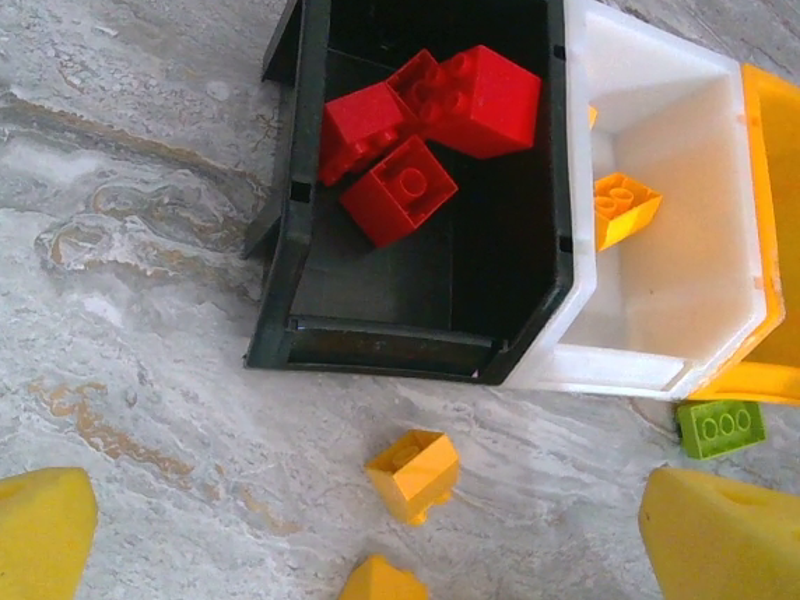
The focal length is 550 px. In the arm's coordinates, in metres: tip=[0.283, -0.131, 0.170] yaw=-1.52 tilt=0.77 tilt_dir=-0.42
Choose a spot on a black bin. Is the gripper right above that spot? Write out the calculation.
Black bin: pixel (396, 336)
Going straight down, the gripper lands at: (221, 452)
Offset right in the image ~ 0.060 m
Offset up in the image ~ 0.046 m
Image right, in the arm's axes = (cos(yaw), sin(yaw)) = (cos(-1.52), sin(-1.52)) = (0.051, -0.999)
Image up, in the arm's axes = (-sin(yaw), cos(yaw)) = (0.999, 0.051)
Move = offset right * image right + offset up * image up = 0.060 * (0.051, -0.999) + 0.046 * (0.999, 0.051) = (0.049, -0.058) m
New position = tip + move = (0.283, -0.131) + (0.049, -0.058) = (0.332, -0.189) m
Distance to move = sqrt(0.049**2 + (-0.058)**2) = 0.076 m
Lined up (within 0.02 m)? 0.076 >= 0.02, so no
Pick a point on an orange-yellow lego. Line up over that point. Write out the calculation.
Orange-yellow lego: pixel (416, 472)
Going straight down, the gripper lands at: (221, 452)
Offset right in the image ~ 0.077 m
Offset up in the image ~ -0.009 m
Image right, in the arm's axes = (cos(yaw), sin(yaw)) = (cos(-1.52), sin(-1.52)) = (0.051, -0.999)
Image up, in the arm's axes = (-sin(yaw), cos(yaw)) = (0.999, 0.051)
Move = offset right * image right + offset up * image up = 0.077 * (0.051, -0.999) + (-0.009) * (0.999, 0.051) = (-0.005, -0.077) m
New position = tip + move = (0.283, -0.131) + (-0.005, -0.077) = (0.278, -0.208) m
Distance to move = sqrt((-0.005)**2 + (-0.077)**2) = 0.077 m
Lined up before moving (within 0.02 m)? 0.077 >= 0.02, so no
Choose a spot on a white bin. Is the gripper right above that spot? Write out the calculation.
White bin: pixel (632, 362)
Going straight down, the gripper lands at: (221, 452)
Offset right in the image ~ 0.193 m
Offset up in the image ~ 0.040 m
Image right, in the arm's axes = (cos(yaw), sin(yaw)) = (cos(-1.52), sin(-1.52)) = (0.051, -0.999)
Image up, in the arm's axes = (-sin(yaw), cos(yaw)) = (0.999, 0.051)
Move = offset right * image right + offset up * image up = 0.193 * (0.051, -0.999) + 0.040 * (0.999, 0.051) = (0.050, -0.191) m
New position = tip + move = (0.283, -0.131) + (0.050, -0.191) = (0.333, -0.322) m
Distance to move = sqrt(0.050**2 + (-0.191)**2) = 0.197 m
Lined up (within 0.02 m)? 0.197 >= 0.02, so no
